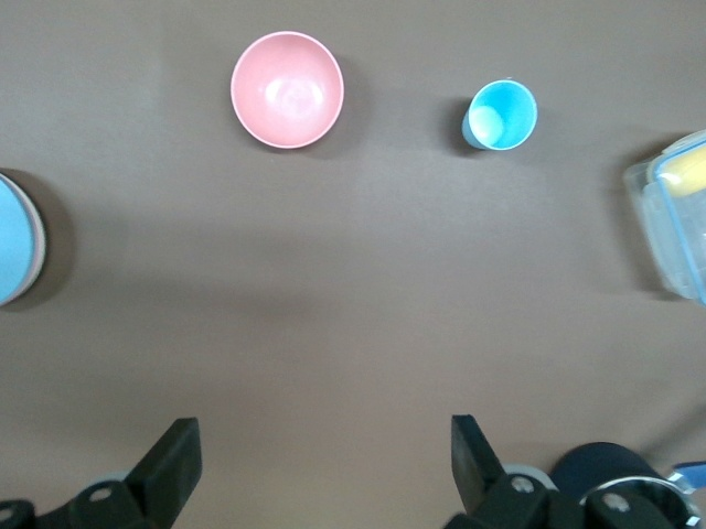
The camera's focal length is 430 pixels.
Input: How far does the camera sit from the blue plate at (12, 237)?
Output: About 21.8 inches.
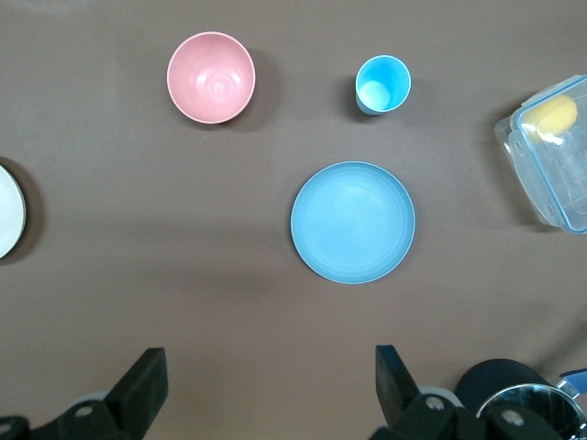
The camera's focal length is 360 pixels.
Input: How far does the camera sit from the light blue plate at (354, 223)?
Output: About 23.3 inches.
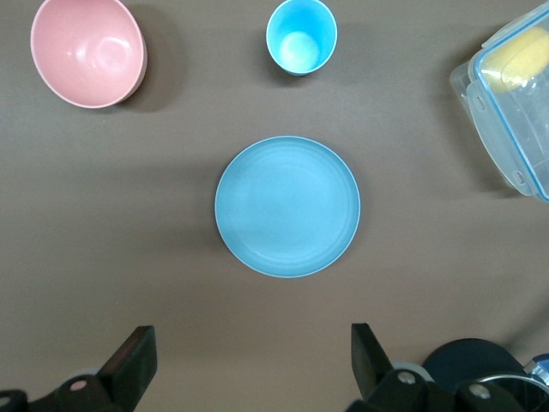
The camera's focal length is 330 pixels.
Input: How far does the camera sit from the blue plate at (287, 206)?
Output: About 18.7 inches.
